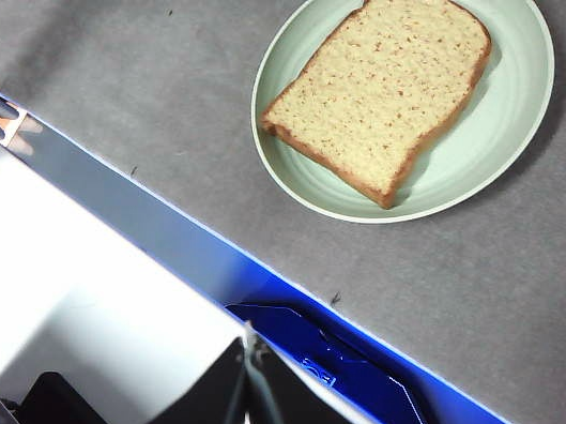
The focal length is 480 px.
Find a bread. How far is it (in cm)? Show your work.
Pixel: (388, 80)
Opposite edges: (325, 40), (446, 130)
Apparent span = √((446 - 325)² + (130 - 40)²) = 151 px
True span ≈ 11.1 cm
Distance from the camera = focal length × true span / apparent span = 480 × 11.1 / 151 = 35.3 cm
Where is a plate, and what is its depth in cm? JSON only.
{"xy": [503, 115], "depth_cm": 31.8}
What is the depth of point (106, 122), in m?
0.459
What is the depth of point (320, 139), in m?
0.339
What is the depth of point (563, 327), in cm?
28.2
